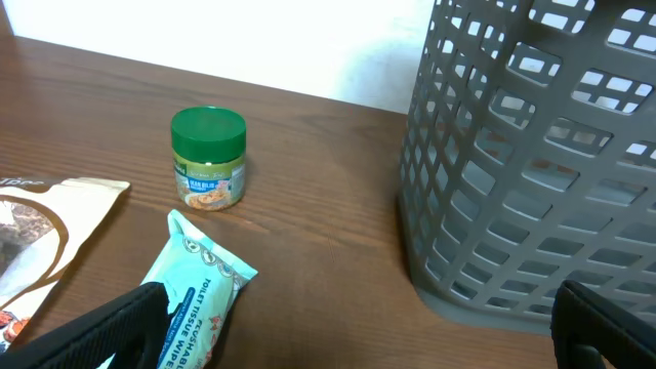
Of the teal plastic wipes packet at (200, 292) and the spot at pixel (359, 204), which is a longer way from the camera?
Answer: spot at pixel (359, 204)
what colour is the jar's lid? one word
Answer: Green
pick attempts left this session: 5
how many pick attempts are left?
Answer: 5 pick attempts
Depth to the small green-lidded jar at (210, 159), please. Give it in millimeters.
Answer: 292
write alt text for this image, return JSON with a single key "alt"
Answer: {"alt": "A small jar, two packets and a perforated plastic basket on a brown wooden table, with black gripper fingers at the bottom edge"}
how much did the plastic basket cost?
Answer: Can't tell the basket's price from a photo.
